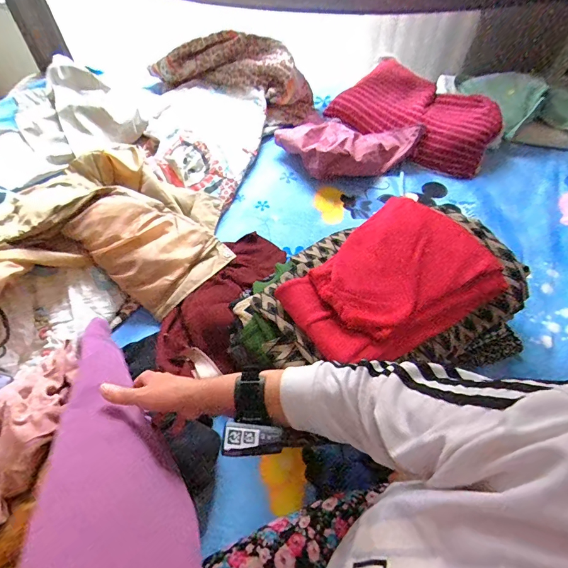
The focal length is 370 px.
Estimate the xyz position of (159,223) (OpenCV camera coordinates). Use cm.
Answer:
(-26.7, -13.0, 78.3)

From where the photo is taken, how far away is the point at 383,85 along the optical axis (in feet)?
3.44

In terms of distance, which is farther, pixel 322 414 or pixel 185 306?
pixel 185 306

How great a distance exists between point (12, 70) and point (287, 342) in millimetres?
2141

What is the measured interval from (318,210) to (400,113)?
0.37m

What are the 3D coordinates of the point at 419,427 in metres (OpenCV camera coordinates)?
(0.112, 0.118, 0.302)

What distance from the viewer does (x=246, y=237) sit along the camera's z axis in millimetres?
878

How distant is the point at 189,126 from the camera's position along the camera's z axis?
3.117 ft

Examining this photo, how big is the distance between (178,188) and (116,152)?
15.0 centimetres

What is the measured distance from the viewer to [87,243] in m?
0.74

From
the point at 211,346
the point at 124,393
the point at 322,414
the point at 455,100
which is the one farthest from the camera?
the point at 455,100

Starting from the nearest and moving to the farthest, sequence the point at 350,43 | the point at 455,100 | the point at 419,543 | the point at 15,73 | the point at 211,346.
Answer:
the point at 419,543, the point at 211,346, the point at 455,100, the point at 350,43, the point at 15,73

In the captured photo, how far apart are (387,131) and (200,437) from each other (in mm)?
889

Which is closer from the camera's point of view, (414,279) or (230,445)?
(230,445)

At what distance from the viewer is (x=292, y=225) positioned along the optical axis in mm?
909

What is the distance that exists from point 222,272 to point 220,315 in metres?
0.12

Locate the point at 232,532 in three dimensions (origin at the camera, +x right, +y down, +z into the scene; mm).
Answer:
(-80, 384, 568)

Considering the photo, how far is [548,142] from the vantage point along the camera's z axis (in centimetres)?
121.4

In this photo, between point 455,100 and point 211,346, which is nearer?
point 211,346

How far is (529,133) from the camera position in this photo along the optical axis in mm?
1202

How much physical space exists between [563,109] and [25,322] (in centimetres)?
135.2

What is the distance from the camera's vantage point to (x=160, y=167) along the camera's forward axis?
2.883ft

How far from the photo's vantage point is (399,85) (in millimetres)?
1054
